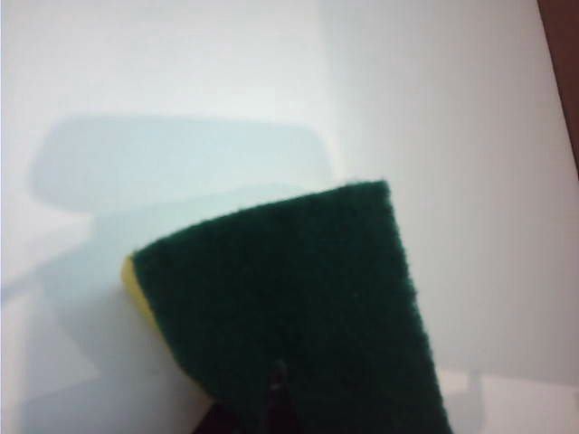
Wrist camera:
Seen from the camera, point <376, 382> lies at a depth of 100 mm.
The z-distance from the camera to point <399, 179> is 152 mm.
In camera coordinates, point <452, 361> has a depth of 147 mm.
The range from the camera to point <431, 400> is 106 mm.
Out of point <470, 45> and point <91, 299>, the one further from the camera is point <470, 45>.
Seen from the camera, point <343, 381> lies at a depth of 98 mm.
